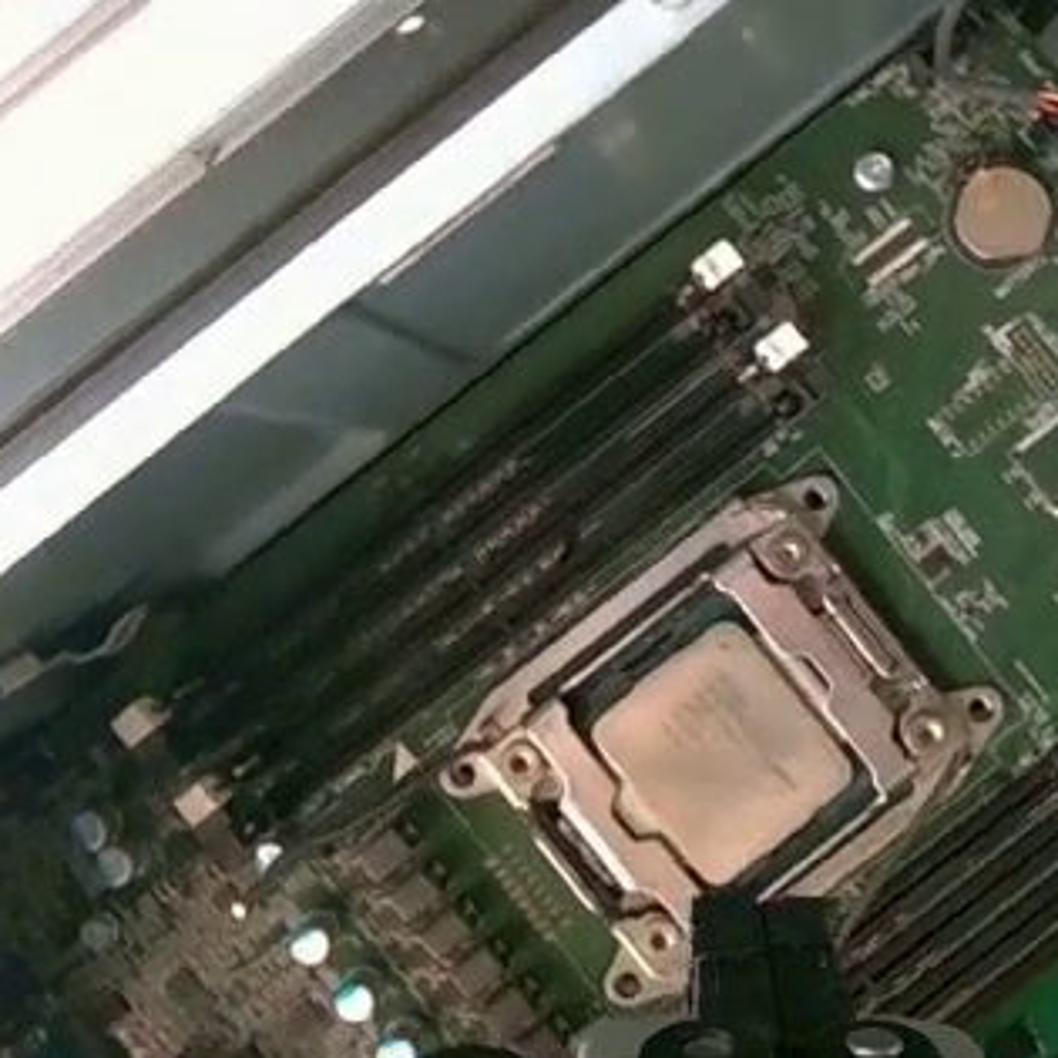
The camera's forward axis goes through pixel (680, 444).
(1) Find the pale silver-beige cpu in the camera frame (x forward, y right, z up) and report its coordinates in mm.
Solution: (270, 6, -62)
